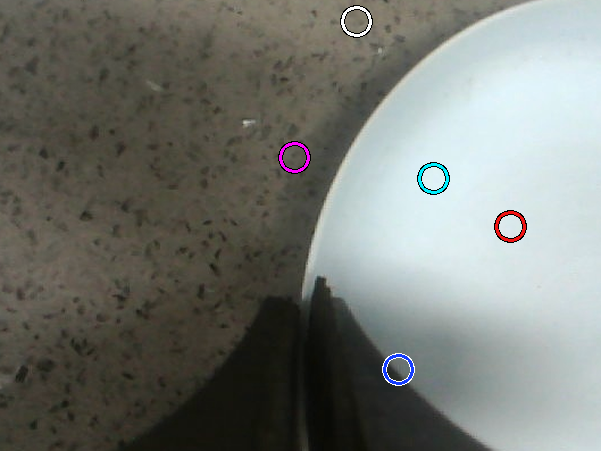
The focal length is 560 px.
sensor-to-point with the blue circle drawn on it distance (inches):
5.8
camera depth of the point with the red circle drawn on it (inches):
6.3
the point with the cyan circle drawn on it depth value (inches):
6.1
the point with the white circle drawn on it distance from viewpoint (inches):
6.0
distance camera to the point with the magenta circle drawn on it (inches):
5.7
